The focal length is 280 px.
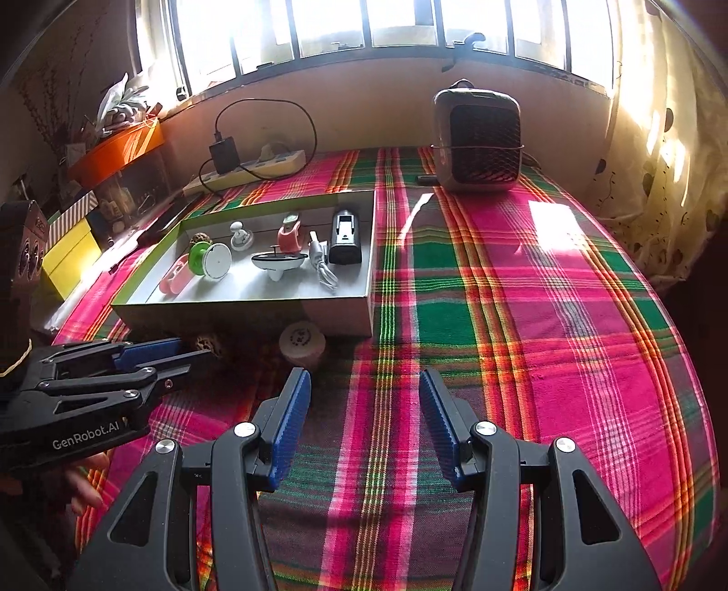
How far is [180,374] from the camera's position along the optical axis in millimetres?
121

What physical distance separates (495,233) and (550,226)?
0.271 ft

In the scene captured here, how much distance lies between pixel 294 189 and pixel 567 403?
1.333ft

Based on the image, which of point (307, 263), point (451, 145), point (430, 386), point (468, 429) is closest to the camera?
point (468, 429)

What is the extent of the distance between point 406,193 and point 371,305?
0.708 feet

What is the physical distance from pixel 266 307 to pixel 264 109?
1.731 feet

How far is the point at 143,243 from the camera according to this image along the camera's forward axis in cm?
34.4

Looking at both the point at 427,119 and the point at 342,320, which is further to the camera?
the point at 427,119

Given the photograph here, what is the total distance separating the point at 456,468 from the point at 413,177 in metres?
0.385

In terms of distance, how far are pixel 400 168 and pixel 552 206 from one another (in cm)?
23.6

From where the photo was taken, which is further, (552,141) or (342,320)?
(552,141)

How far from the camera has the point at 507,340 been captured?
0.533 feet

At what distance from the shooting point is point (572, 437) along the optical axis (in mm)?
109

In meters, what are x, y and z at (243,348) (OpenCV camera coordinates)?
(-0.083, 0.030, 0.182)

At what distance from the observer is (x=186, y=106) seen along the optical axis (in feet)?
1.438

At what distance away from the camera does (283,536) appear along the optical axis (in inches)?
3.81

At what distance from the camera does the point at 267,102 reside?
44.4cm

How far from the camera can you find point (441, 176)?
30.8cm

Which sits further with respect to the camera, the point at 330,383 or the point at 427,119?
the point at 427,119

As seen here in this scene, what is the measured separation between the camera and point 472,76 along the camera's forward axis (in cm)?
36.2

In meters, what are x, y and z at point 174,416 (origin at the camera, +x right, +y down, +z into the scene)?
(-0.125, 0.075, 0.146)

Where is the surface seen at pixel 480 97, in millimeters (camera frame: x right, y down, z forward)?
(133, -233, 230)

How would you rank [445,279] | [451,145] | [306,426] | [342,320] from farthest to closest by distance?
[451,145] > [445,279] > [342,320] > [306,426]
